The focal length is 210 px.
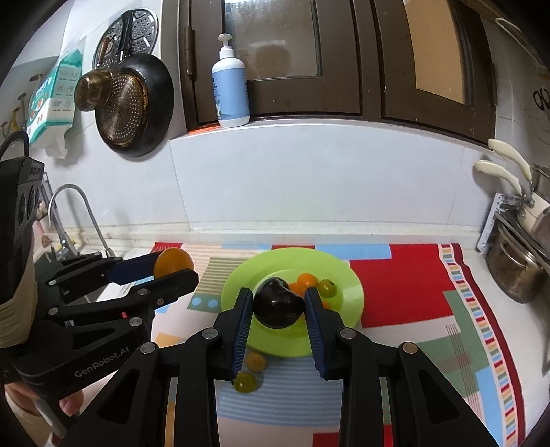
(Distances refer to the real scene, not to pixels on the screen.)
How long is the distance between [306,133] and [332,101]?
10.7cm

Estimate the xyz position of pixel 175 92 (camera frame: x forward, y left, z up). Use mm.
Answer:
(317, 209, 292)

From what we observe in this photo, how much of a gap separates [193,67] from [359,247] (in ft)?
1.66

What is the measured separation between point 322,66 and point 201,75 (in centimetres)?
24.4

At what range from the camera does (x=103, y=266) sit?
11.9 centimetres

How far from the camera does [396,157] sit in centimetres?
31.7

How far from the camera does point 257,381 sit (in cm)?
21.5

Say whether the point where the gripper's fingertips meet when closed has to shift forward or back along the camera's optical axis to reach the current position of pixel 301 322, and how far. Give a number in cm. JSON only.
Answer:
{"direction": "forward", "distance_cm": 15.5}

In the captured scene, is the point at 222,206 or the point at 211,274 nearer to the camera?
the point at 211,274

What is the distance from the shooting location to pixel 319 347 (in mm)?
78

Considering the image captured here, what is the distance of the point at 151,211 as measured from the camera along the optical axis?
1.440 ft

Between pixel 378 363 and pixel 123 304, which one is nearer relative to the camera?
pixel 378 363

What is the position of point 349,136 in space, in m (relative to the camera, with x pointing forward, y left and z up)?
(0.311, -0.119, 0.167)

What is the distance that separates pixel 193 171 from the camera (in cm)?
37.5

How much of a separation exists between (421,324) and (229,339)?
0.31 metres

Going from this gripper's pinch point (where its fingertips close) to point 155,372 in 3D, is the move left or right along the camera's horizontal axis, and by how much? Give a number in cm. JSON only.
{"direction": "left", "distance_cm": 4.4}

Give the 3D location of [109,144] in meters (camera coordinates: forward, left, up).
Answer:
(0.315, 0.364, 0.197)

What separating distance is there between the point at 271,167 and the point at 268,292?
0.941ft

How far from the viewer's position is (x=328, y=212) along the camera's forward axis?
39.6 centimetres

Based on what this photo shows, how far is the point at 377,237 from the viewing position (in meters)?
0.39

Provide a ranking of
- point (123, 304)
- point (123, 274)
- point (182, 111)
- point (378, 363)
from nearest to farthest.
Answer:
point (378, 363), point (123, 304), point (123, 274), point (182, 111)

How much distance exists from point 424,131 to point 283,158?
0.963ft

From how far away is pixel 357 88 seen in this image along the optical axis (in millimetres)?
313

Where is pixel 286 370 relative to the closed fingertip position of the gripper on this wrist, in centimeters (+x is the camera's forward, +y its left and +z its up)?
(9.8, -1.0, -13.1)

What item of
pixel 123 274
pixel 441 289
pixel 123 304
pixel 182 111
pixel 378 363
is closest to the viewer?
pixel 378 363

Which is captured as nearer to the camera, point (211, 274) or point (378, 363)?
point (378, 363)

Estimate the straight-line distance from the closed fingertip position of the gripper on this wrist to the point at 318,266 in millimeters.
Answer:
249
